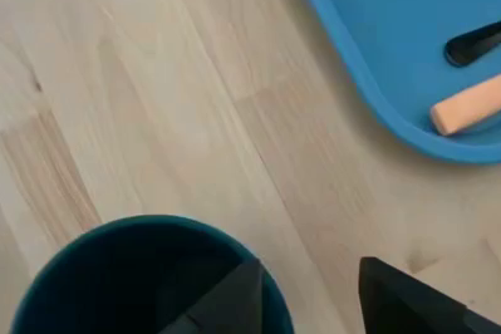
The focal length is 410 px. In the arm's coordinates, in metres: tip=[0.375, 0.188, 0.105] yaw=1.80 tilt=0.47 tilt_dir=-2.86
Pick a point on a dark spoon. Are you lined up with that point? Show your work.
Dark spoon: pixel (472, 44)
Going straight down, the gripper lands at: (300, 266)
Offset right in the picture: about 0.100 m
Offset up in the picture: about 0.128 m
Picture right, in the arm's axes = (cos(yaw), sin(yaw)) = (cos(1.80), sin(1.80)) = (-0.227, 0.974)
Picture up, in the arm's axes = (-sin(yaw), cos(yaw)) = (-0.974, -0.227)
Move = offset right * picture right + offset up * picture up = 0.100 * (-0.227, 0.974) + 0.128 * (-0.974, -0.227) = (-0.147, 0.068) m
Goal = tip + move = (0.375, 0.188) + (-0.147, 0.068) = (0.228, 0.256) m
Length of the move = sqrt((-0.147)^2 + 0.068^2) = 0.162 m
Lined up (within 0.02 m)? 0.162 >= 0.02, so no
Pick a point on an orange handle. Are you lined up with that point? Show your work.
Orange handle: pixel (456, 113)
Going straight down, the gripper lands at: (300, 266)
Offset right in the picture: about 0.084 m
Offset up in the picture: about 0.082 m
Picture right, in the arm's axes = (cos(yaw), sin(yaw)) = (cos(1.80), sin(1.80)) = (-0.227, 0.974)
Picture up, in the arm's axes = (-sin(yaw), cos(yaw)) = (-0.974, -0.227)
Move = offset right * picture right + offset up * picture up = 0.084 * (-0.227, 0.974) + 0.082 * (-0.974, -0.227) = (-0.099, 0.063) m
Goal = tip + move = (0.375, 0.188) + (-0.099, 0.063) = (0.276, 0.251) m
Length of the move = sqrt((-0.099)^2 + 0.063^2) = 0.117 m
Lined up (within 0.02 m)? 0.117 >= 0.02, so no
